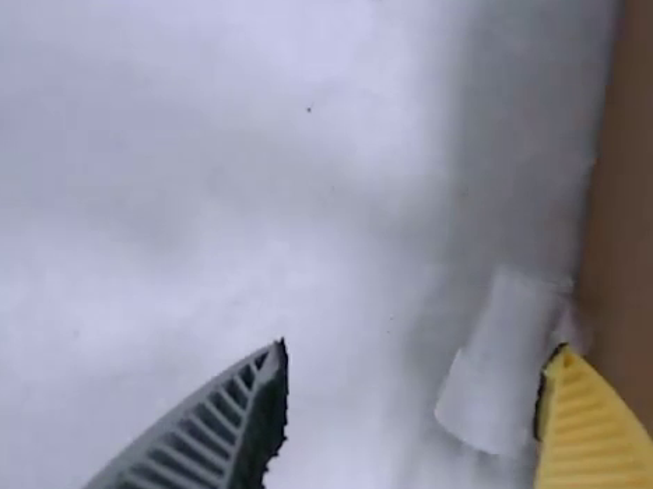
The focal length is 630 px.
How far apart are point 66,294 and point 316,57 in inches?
3.21

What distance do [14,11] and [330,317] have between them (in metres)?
0.095

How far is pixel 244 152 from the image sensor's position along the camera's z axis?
0.142m

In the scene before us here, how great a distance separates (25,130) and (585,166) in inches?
4.88

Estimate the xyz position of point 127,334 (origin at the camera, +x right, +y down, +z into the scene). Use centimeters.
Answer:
(-4.9, 2.2, 15.7)

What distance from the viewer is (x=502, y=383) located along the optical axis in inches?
6.25

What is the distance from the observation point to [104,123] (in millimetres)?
140

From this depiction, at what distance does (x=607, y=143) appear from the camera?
13.6cm

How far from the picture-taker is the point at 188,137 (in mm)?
140

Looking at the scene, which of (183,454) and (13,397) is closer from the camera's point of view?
(183,454)

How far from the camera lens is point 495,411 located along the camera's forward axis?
0.527 feet

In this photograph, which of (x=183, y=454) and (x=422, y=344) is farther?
(x=422, y=344)

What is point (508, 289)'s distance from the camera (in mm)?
152

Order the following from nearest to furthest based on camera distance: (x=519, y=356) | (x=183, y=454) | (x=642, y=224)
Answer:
(x=183, y=454), (x=642, y=224), (x=519, y=356)

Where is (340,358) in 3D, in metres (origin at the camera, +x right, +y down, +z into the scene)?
(0.004, 0.029, 0.158)

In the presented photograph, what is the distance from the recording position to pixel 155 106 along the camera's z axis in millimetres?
138

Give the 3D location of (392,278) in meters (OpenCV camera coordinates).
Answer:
(0.016, 0.008, 0.151)

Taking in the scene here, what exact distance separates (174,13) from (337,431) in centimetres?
10.8

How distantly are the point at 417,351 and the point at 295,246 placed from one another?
0.135 ft

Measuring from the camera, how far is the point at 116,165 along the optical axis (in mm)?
143

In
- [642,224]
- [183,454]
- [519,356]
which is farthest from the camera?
[519,356]

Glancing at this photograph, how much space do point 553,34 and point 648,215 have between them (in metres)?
0.043

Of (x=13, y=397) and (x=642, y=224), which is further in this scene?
(x=13, y=397)
